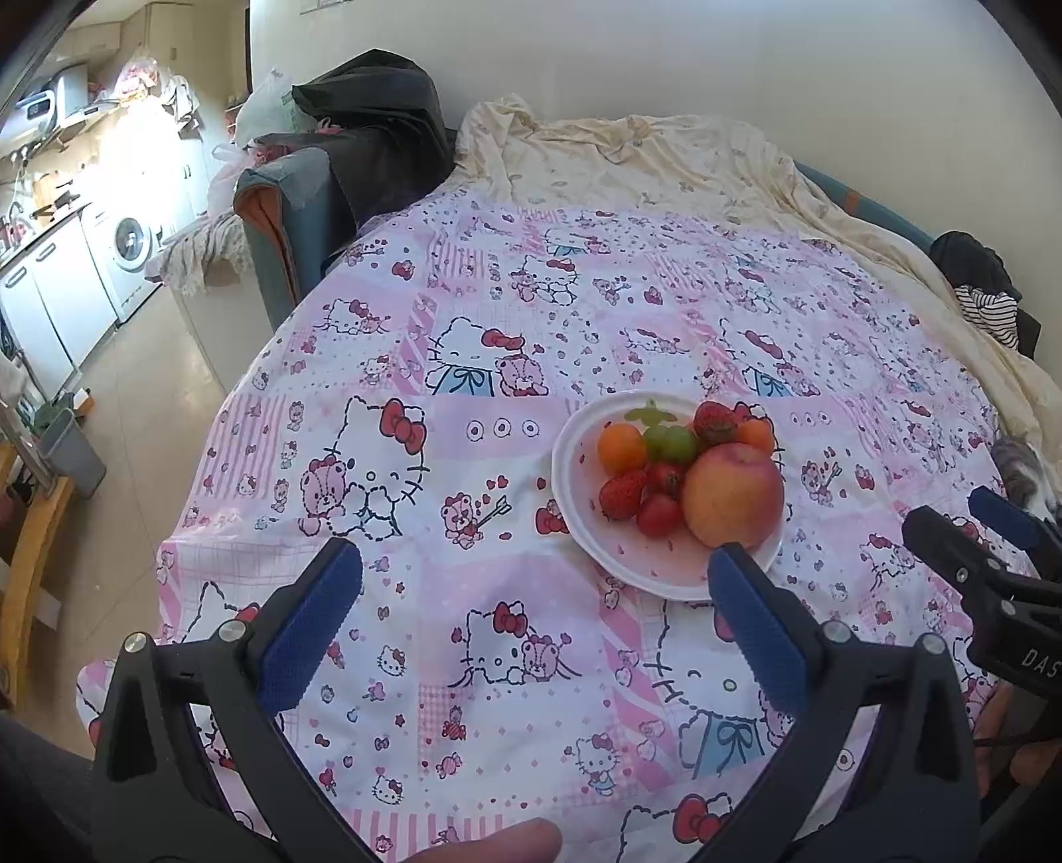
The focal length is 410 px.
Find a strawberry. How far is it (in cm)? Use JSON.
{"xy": [621, 496], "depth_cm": 29.0}
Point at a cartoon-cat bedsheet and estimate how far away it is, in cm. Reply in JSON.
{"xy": [496, 681], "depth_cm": 20.5}
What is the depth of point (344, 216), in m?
0.490
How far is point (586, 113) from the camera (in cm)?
119.7
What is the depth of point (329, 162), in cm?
45.8
